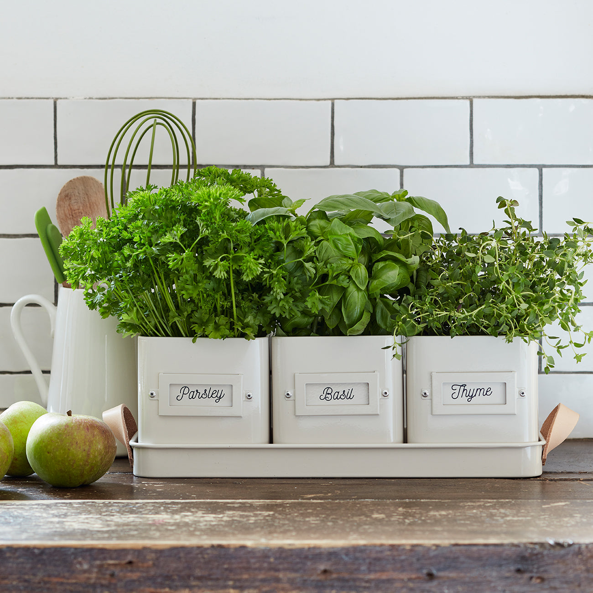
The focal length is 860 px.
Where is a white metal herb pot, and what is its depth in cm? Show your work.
Location: (203, 391)
Endpoints: (138, 389), (268, 392)
Apparent size = sqrt((268 - 138)^2 + (392 - 389)^2) = 130 px
True size: about 11.8 cm
Distance from the camera = focal length * true size / apparent size = 860 * 11.8 / 130 = 78.1 cm
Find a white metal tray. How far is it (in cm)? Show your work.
Location: (337, 460)
Endpoints: (136, 460), (539, 460)
Apparent size = 539 - 136 = 403 px
True size: about 36.6 cm
Distance from the camera = focal length * true size / apparent size = 860 * 36.6 / 403 = 78.1 cm
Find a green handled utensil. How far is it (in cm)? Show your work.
Location: (50, 242)
Endpoints: (39, 208), (61, 283)
Apparent size = sqrt((61 - 39)^2 + (283 - 208)^2) = 78 px
True size: about 8.2 cm
Distance from the camera = focal length * true size / apparent size = 860 * 8.2 / 78 = 90.4 cm
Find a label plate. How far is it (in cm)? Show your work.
Location: (474, 393)
Endpoints: (431, 393), (516, 392)
Apparent size = sqrt((516 - 431)^2 + (393 - 392)^2) = 85 px
True size: about 7.7 cm
Distance from the camera = focal length * true size / apparent size = 860 * 7.7 / 85 = 77.9 cm
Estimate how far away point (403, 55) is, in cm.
98.0
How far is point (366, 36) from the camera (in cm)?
98.0
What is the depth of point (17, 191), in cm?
98.8
